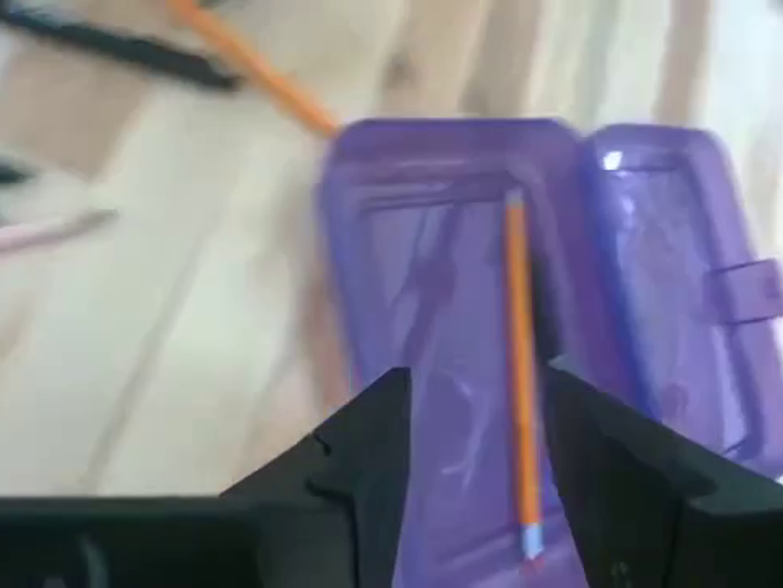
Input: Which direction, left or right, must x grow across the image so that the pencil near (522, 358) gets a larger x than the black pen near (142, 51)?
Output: right
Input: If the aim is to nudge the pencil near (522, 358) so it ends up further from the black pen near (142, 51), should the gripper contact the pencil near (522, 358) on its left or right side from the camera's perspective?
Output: left
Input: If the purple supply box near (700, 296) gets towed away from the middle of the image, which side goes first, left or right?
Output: right
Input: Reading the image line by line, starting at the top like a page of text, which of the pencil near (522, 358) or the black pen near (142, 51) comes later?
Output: the pencil
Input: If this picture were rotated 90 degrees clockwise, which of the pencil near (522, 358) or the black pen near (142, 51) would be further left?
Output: the pencil
